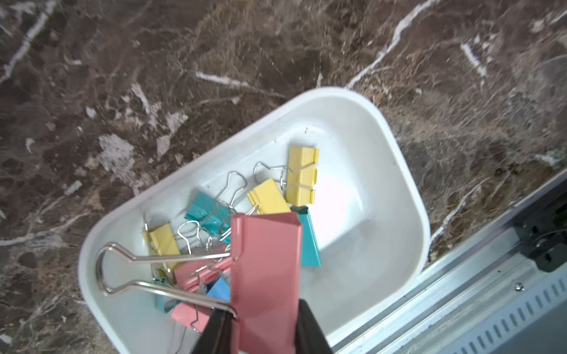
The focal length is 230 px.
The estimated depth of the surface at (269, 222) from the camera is 3.2 inches.
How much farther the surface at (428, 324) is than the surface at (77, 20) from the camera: 3.4 inches.
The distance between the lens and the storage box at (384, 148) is 7.1 inches.
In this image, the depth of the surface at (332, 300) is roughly 8.1 inches.
